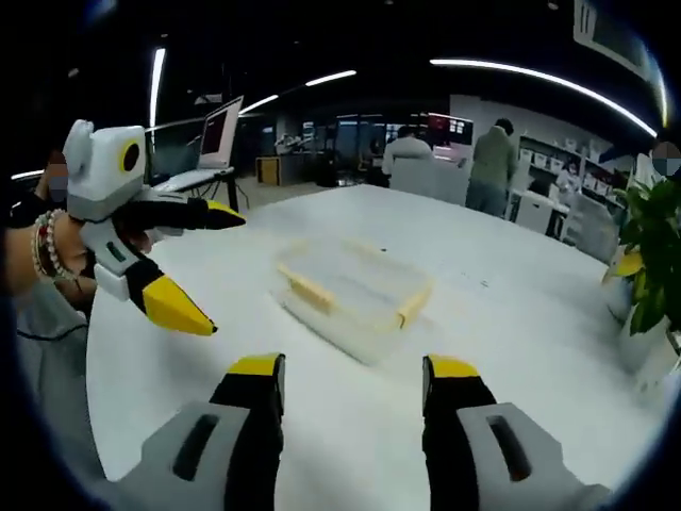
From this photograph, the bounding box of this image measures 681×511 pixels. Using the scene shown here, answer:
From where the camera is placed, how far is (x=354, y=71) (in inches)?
147.70

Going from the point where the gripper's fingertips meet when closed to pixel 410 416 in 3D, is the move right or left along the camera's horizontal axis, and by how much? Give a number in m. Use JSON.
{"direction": "right", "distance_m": 0.046}

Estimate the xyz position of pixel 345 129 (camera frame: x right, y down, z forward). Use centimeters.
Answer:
(-7.7, -316.4, 487.0)

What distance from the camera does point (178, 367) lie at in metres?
0.18

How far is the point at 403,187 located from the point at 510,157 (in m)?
1.50

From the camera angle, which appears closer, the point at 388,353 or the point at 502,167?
the point at 388,353

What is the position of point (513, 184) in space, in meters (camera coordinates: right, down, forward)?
(1.787, -0.801, 1.864)

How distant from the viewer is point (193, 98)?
355.0cm

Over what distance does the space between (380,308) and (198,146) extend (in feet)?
20.31

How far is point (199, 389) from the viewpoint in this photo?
0.547 ft

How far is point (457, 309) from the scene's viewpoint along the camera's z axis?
0.983 feet

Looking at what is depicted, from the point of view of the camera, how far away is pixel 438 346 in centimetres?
24.0

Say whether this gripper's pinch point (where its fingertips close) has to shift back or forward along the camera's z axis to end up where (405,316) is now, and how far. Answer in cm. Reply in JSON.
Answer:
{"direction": "forward", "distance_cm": 7.0}

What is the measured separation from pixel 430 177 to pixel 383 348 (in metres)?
1.21

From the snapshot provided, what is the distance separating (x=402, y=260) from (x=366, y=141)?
5210 millimetres

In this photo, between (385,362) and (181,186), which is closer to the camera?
(385,362)

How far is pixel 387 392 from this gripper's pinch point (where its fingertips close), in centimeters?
10.2

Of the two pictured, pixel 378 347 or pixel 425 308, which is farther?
pixel 425 308

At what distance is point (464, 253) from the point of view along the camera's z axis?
462mm

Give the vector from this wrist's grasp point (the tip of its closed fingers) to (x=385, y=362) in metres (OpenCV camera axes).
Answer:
(0.029, 0.057, 0.095)

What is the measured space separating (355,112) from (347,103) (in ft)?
1.14

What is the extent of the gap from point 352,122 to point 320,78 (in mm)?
1463

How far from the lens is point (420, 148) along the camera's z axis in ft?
6.58

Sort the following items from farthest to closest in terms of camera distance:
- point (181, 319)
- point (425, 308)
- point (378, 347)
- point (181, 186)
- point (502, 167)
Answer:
point (502, 167) > point (181, 186) > point (425, 308) > point (378, 347) > point (181, 319)

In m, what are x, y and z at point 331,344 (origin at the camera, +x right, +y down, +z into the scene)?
(-0.019, 0.099, 0.246)

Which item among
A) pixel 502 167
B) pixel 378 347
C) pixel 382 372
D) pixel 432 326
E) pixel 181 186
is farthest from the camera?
pixel 502 167

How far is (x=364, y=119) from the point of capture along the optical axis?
183.23 inches
